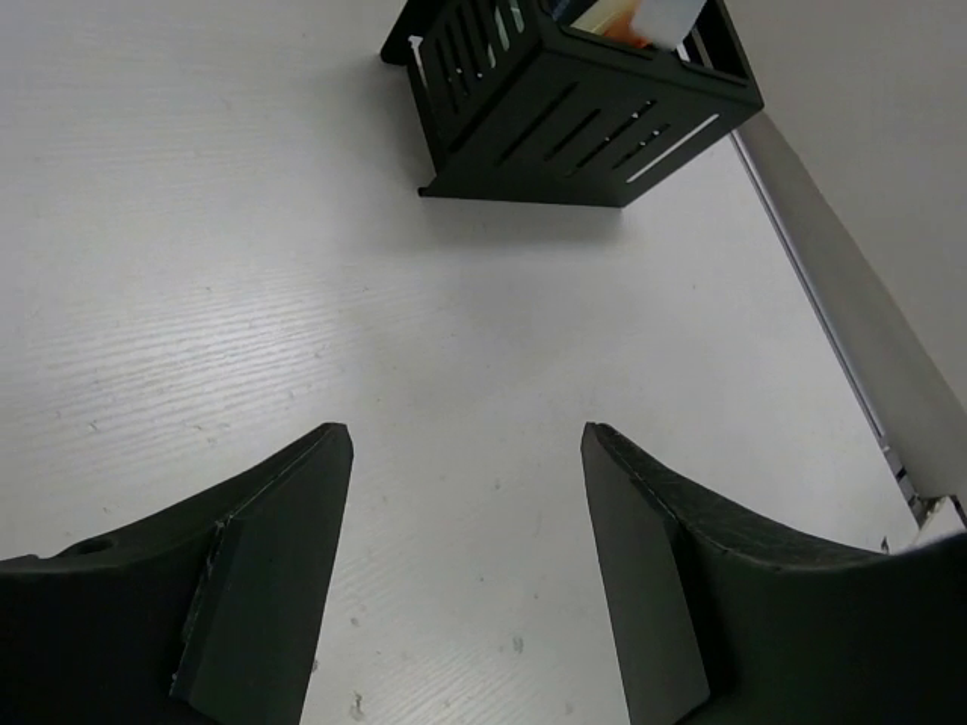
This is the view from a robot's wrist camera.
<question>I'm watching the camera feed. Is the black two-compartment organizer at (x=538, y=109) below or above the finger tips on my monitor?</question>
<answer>above</answer>
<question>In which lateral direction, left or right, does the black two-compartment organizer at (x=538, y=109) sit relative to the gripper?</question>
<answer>right</answer>
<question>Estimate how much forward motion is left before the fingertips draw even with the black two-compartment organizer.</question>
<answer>around 21.9cm</answer>
